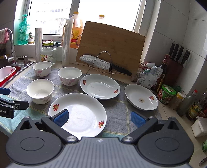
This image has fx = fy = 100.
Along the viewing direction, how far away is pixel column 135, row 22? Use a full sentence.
By my estimate, pixel column 135, row 22 is 56.2 centimeters from the camera.
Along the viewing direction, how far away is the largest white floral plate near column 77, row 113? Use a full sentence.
By my estimate, the largest white floral plate near column 77, row 113 is 30.9 centimeters from the camera.
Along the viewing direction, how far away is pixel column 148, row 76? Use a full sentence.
By my estimate, pixel column 148, row 76 is 51.3 centimeters from the camera.
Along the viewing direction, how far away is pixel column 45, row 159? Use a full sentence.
By my estimate, pixel column 45, row 159 is 3.3 centimeters from the camera.
